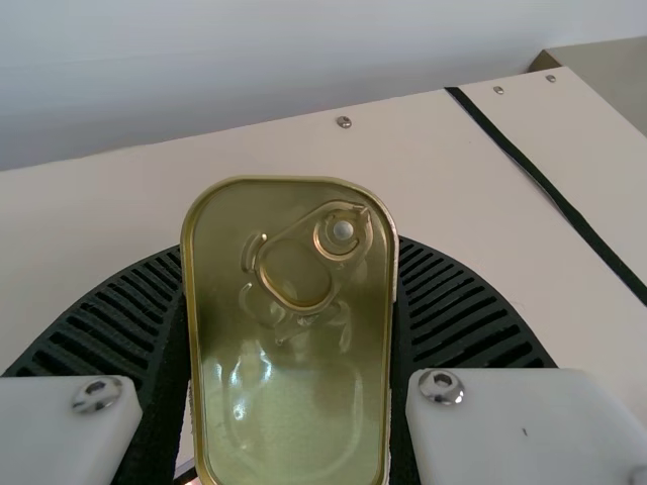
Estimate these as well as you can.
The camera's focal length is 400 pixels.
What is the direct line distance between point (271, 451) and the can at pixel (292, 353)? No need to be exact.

Approx. 28 millimetres.

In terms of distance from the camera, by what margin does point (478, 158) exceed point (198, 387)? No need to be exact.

Approx. 292 millimetres.

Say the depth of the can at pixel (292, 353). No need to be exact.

Approx. 105 millimetres.

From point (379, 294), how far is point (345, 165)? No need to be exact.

Approx. 239 millimetres.

